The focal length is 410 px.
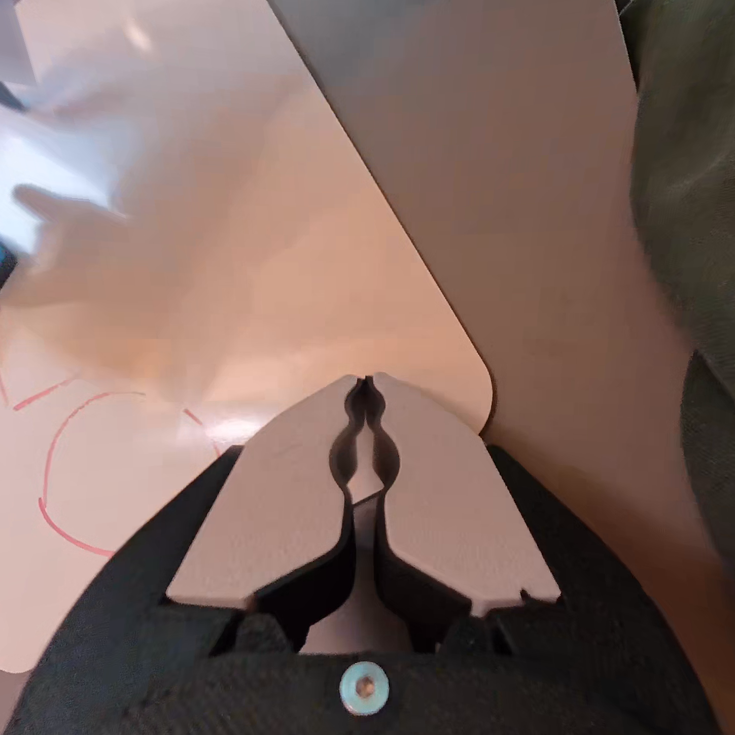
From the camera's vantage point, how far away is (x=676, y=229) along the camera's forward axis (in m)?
0.124

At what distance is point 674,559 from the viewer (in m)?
0.116

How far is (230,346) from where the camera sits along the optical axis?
167mm

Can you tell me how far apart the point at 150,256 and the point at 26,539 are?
13.3 centimetres

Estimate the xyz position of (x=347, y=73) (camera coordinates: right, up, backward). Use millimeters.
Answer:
(-9, 122, -186)

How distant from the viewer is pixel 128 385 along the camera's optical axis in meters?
0.173

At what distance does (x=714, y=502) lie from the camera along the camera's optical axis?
0.370 feet

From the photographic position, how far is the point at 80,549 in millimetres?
160

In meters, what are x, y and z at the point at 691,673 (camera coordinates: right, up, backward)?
(0.044, -0.042, -0.051)

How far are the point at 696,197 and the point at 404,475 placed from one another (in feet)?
0.375

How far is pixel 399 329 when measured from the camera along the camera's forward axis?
0.153 meters

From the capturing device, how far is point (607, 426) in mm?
130

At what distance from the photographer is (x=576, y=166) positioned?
0.503 ft

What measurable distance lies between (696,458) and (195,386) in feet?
0.576

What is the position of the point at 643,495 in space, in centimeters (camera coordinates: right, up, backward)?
(8.5, -4.0, -12.2)

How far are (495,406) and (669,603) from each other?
0.076 meters

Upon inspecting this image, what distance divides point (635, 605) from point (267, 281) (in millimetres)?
155

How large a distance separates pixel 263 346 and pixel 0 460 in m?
0.134
